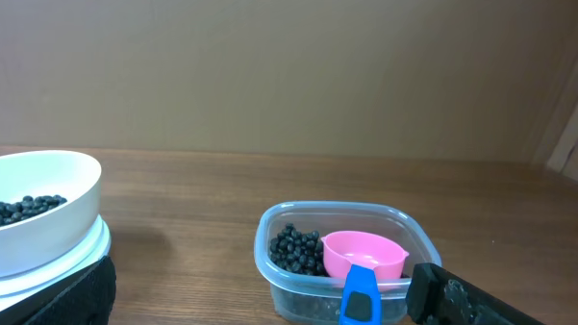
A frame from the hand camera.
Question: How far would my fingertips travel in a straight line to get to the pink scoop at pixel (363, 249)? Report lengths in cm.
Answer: 25.1 centimeters

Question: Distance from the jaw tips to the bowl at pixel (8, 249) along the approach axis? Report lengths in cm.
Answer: 12.8 centimeters

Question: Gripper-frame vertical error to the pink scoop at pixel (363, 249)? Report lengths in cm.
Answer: 14.2 centimeters down

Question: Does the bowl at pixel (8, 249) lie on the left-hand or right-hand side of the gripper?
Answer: Left

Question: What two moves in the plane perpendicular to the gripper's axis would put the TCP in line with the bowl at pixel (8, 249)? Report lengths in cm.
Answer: 21.3 centimeters left / 9.9 centimeters down

